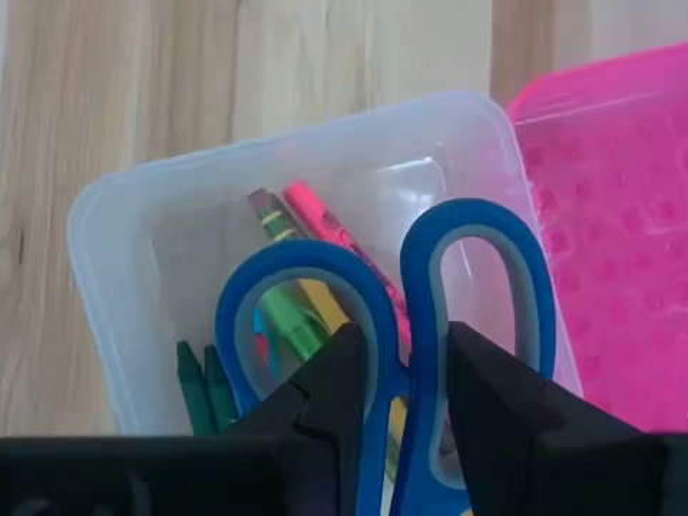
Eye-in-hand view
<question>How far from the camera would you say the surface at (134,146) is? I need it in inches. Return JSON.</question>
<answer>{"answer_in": 6.5}</answer>
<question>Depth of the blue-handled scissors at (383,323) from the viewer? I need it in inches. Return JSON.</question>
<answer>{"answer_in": 3.9}</answer>
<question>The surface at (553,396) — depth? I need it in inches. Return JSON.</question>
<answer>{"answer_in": 2.7}</answer>
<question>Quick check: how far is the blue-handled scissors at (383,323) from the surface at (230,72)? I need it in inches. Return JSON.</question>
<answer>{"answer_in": 4.7}</answer>
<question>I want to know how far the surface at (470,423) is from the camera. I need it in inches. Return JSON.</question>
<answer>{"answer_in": 3.1}</answer>
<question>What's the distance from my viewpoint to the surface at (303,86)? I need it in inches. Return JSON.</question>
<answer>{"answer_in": 6.8}</answer>
